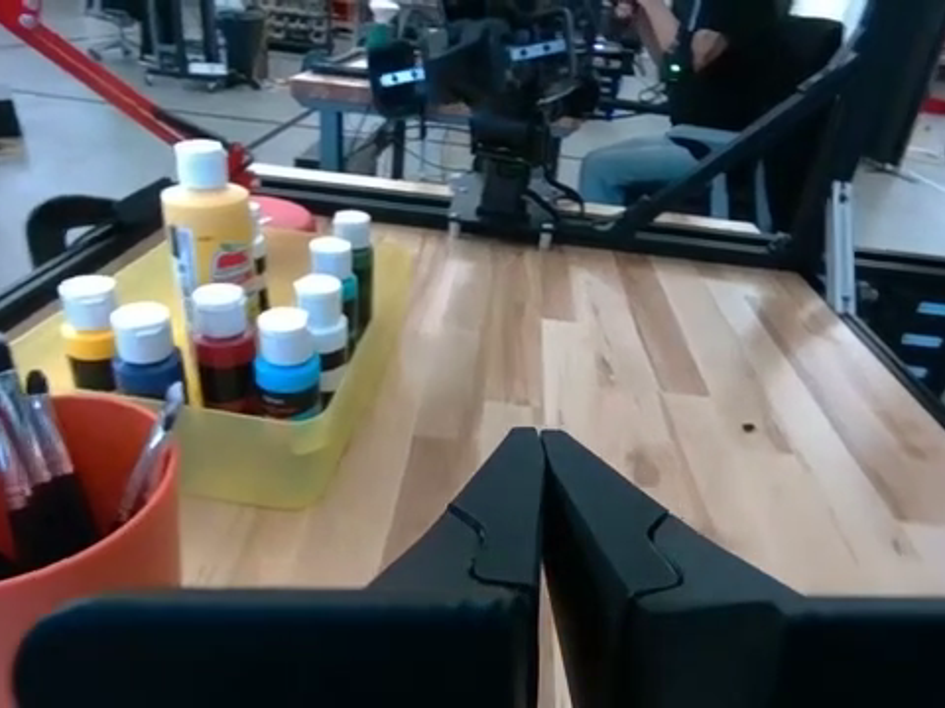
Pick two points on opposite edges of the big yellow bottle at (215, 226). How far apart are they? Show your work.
Real size ≈ 4.6 cm
Opposite edges: (167, 237), (248, 220)
Size in the image = √((248 − 167)² + (237 − 220)²) = 83 px
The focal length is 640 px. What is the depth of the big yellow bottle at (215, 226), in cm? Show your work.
Distance = focal length × real size ÷ size in the image = 640 × 4.6 ÷ 83 = 35.5 cm
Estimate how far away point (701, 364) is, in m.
0.55
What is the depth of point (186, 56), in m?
5.20
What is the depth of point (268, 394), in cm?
33.7
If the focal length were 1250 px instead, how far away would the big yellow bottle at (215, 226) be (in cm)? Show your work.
Distance = focal length × real size ÷ size in the image = 1250 × 4.6 ÷ 83 = 69.3 cm
